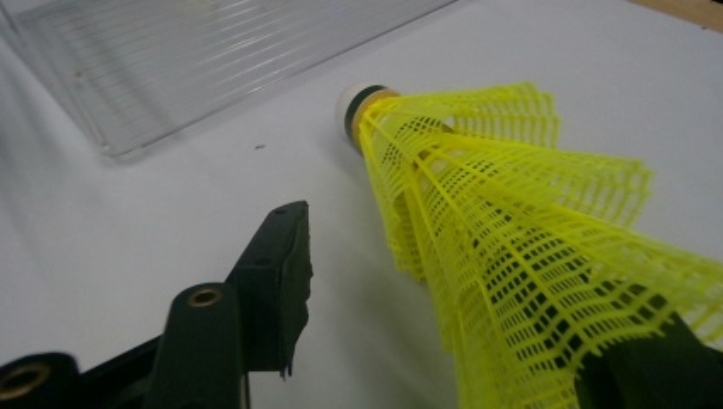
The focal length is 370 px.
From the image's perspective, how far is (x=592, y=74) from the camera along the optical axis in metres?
0.193

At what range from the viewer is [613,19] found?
22.4 centimetres

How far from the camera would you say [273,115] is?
17.3 cm

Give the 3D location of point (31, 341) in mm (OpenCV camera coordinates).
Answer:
(-101, 42, 113)

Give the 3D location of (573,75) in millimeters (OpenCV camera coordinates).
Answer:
(111, -67, 192)

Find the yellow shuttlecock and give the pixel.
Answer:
[512,256]

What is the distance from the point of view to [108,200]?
144mm

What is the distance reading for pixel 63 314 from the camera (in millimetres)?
118

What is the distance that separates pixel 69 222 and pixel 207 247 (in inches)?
2.20

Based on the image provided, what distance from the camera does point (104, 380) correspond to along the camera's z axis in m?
0.059

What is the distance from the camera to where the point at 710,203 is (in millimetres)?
145

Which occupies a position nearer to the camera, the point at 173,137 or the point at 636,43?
the point at 173,137

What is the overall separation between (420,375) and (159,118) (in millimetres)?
155

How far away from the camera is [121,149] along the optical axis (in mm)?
158

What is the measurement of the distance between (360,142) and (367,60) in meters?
0.084

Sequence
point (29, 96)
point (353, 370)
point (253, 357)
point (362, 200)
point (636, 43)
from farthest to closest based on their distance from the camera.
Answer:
point (636, 43) → point (29, 96) → point (362, 200) → point (353, 370) → point (253, 357)

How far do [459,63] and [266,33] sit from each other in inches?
4.31

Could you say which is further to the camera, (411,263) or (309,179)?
(309,179)
